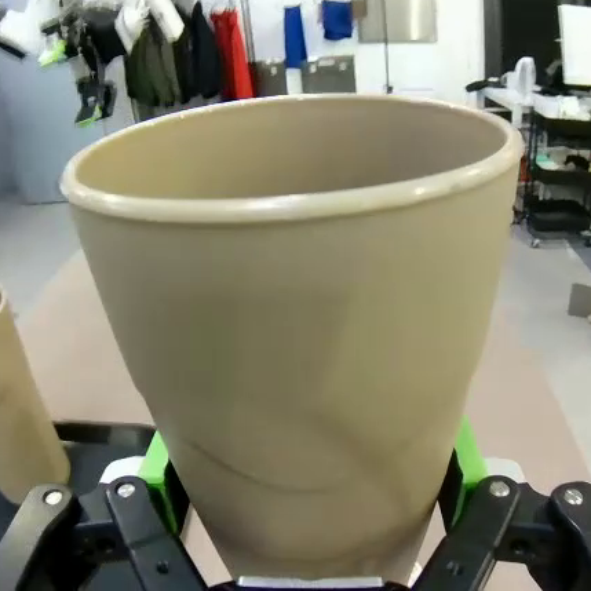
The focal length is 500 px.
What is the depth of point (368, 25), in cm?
338.3
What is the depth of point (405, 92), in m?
3.640
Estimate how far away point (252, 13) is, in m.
3.378
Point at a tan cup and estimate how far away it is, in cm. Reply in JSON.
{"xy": [295, 254], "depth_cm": 5.8}
